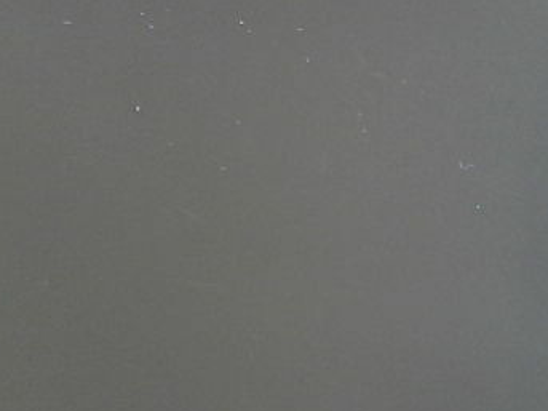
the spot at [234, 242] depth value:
31.6 centimetres
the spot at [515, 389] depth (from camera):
30.8 centimetres
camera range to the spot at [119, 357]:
30.8 centimetres
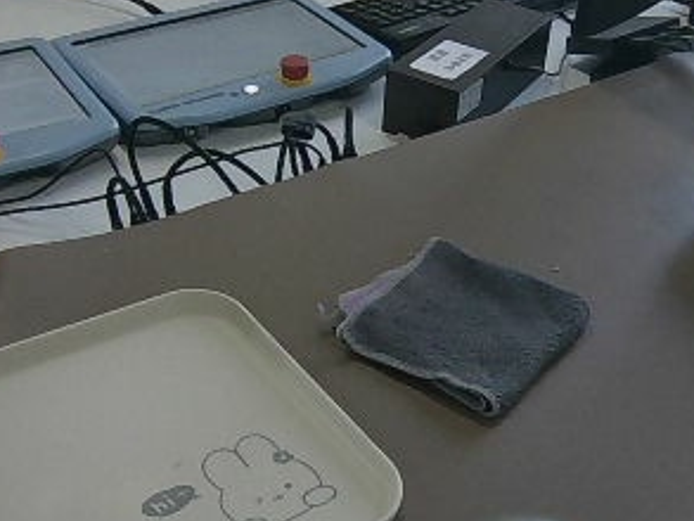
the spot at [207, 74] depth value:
112.3 centimetres
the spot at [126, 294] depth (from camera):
69.7 centimetres
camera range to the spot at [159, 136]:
103.6 centimetres
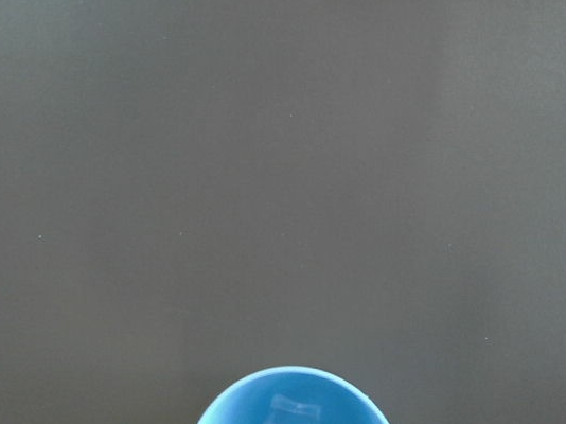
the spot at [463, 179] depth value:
25.6 centimetres
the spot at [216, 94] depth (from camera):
28.6 centimetres
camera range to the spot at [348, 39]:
28.1 centimetres
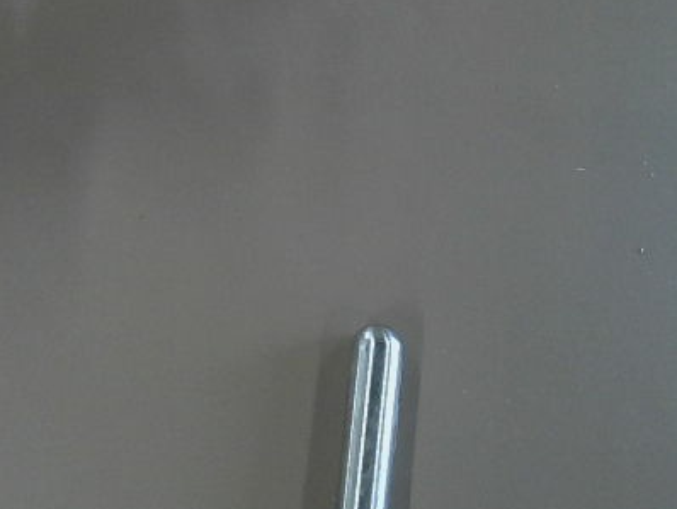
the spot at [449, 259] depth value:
38.4 centimetres
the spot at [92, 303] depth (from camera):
37.1 centimetres
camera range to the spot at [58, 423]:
36.4 centimetres
